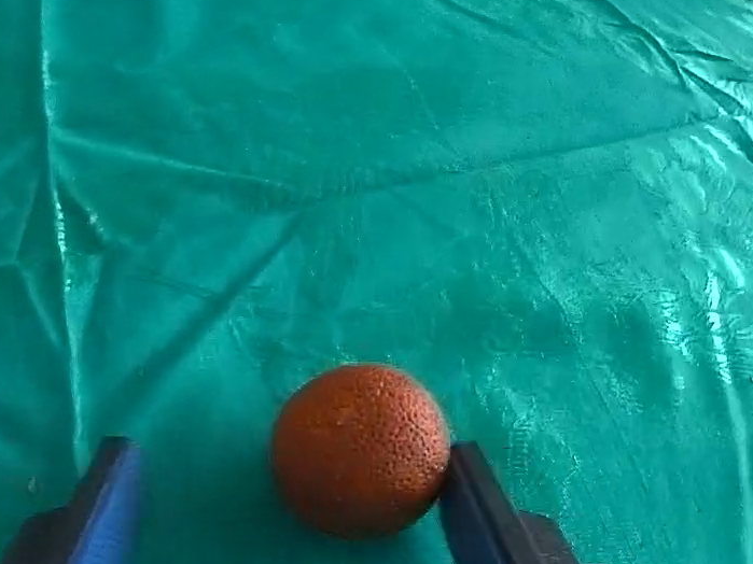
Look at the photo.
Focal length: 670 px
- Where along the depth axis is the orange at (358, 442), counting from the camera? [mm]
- I'd say 108 millimeters.
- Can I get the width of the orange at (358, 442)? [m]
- Close to 0.031 meters.
